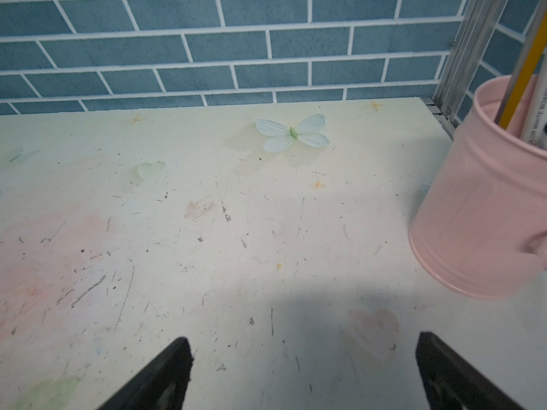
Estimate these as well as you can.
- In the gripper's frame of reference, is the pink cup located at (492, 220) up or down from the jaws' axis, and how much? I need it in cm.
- In the end effector's frame, the vertical correction needed to align with the pink cup located at (492, 220) is 2.5cm up.
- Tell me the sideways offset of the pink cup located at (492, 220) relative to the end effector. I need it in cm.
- The TCP must translate sideways to align with the pink cup located at (492, 220), by 11.1cm to the right.
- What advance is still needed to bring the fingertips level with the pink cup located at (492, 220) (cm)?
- The fingertips would draw even with the pink cup located at (492, 220) after a forward move of 5.6cm.
